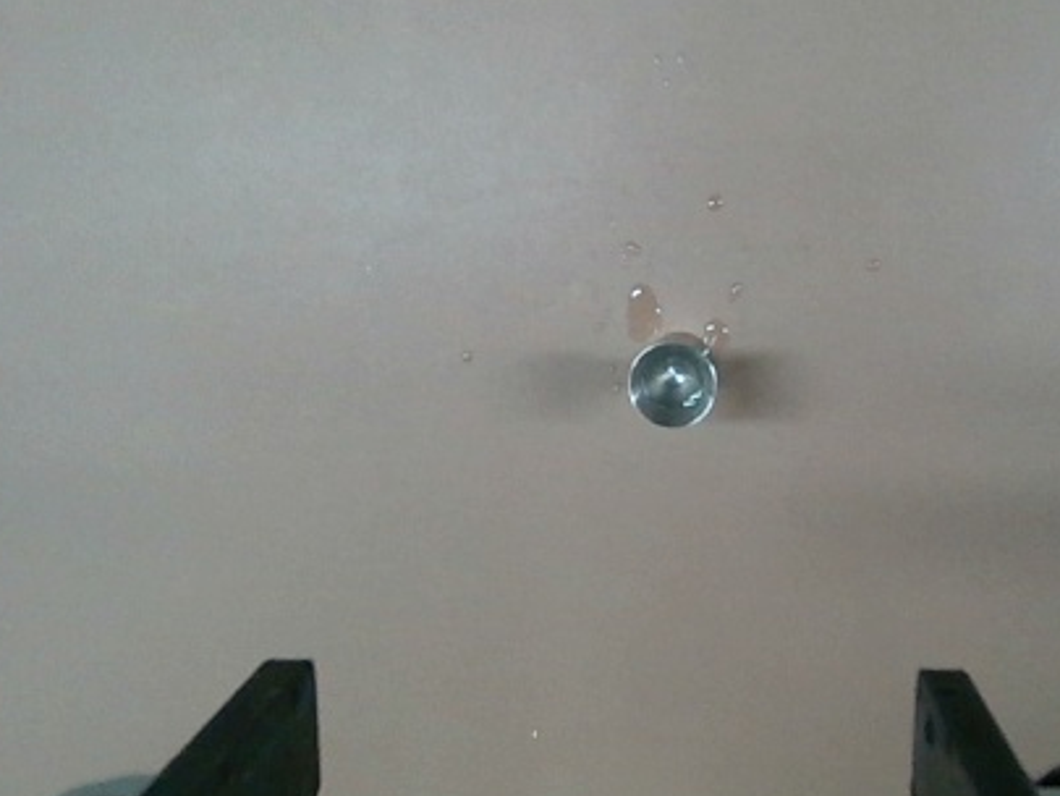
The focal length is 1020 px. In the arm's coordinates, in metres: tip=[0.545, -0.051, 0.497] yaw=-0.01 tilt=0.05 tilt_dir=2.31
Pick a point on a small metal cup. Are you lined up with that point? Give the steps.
Small metal cup: at (676, 375)
Going straight down, the gripper lands at: (690, 412)
Error right in the picture ≈ -0.007 m
Error up in the picture ≈ 0.020 m
Picture right, in the arm's axes = (cos(yaw), sin(yaw)) = (cos(-0.01), sin(-0.01)) = (1.000, -0.010)
Picture up, in the arm's axes = (-sin(yaw), cos(yaw)) = (0.010, 1.000)
Move = error right · picture right + error up · picture up = -0.007 · (1.000, -0.010) + 0.020 · (0.010, 1.000) = (-0.007, 0.020) m
Goal = tip + move = (0.545, -0.051) + (-0.007, 0.020) = (0.538, -0.031) m
Distance to move = √((-0.007)² + 0.020²) = 0.021 m
Lined up (within 0.02 m)? 0.021 ≥ 0.02, so no
